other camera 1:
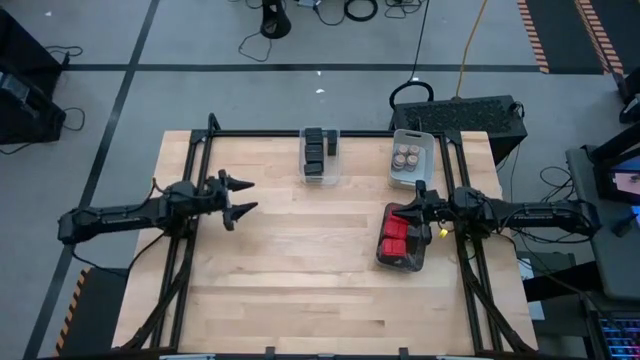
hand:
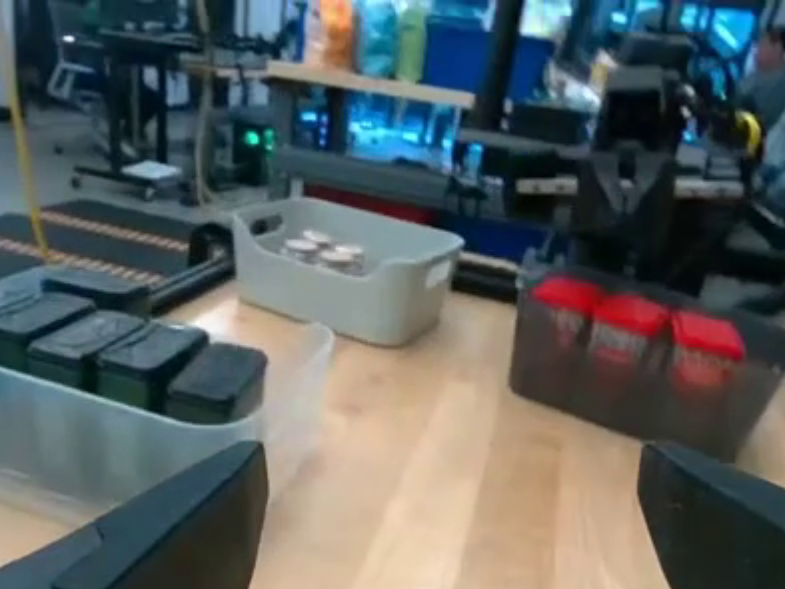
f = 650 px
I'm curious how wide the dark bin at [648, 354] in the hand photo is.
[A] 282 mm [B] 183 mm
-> B
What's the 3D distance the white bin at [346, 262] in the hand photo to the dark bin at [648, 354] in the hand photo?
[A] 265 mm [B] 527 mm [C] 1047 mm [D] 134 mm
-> A
